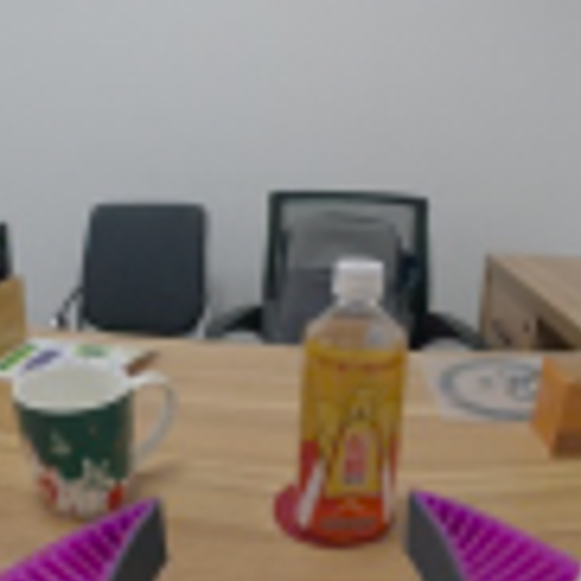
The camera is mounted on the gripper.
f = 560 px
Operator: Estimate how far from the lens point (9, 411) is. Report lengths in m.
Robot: around 0.512 m
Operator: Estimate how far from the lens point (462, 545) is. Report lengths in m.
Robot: around 0.114 m
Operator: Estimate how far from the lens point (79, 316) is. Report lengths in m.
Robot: around 1.677 m
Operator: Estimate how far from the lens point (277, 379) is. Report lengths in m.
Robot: around 0.643 m
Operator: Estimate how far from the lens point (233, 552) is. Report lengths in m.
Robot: around 0.344 m
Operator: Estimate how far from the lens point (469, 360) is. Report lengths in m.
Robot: around 0.683 m
